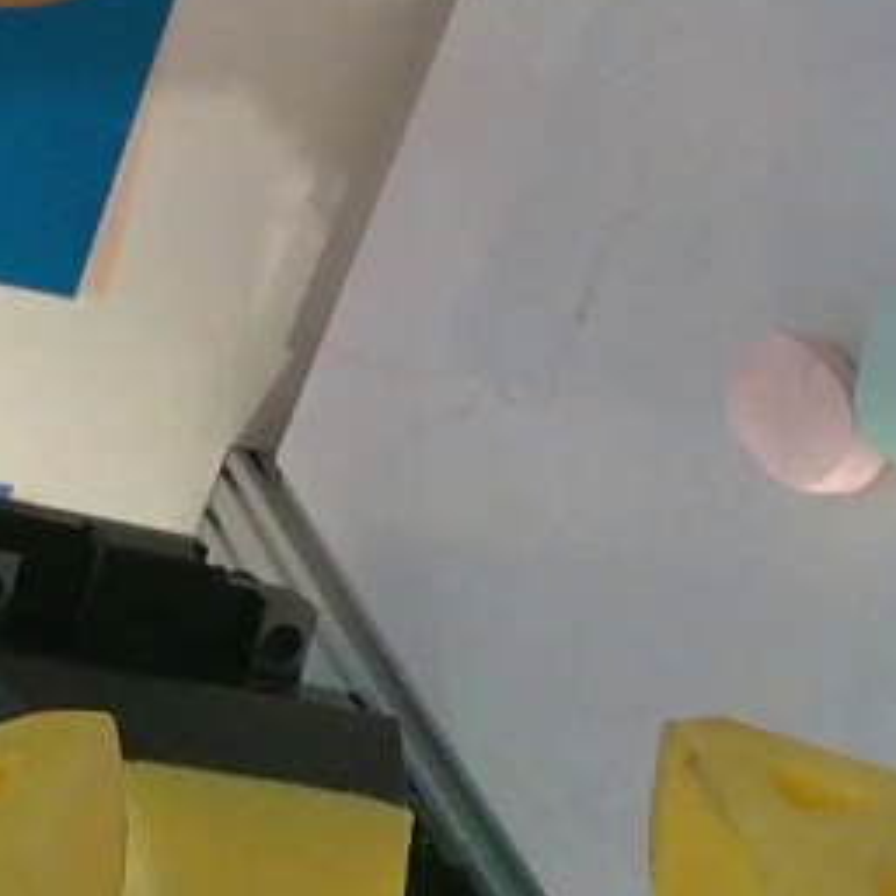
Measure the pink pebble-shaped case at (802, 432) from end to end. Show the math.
Physical size: about 5.5 cm
Opposite edges: (766, 338), (827, 494)
Size in pixels = sqrt((827 - 766)^2 + (494 - 338)^2) = 168 px
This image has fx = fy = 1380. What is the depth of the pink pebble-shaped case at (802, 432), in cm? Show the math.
Depth = focal length * physical size / size in pixels = 1380 * 5.5 / 168 = 45.2 cm
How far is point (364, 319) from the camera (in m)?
0.746
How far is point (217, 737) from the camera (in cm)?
15.4
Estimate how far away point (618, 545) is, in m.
0.536
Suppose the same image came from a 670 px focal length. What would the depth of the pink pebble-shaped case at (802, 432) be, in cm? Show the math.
Depth = focal length * physical size / size in pixels = 670 * 5.5 / 168 = 21.9 cm
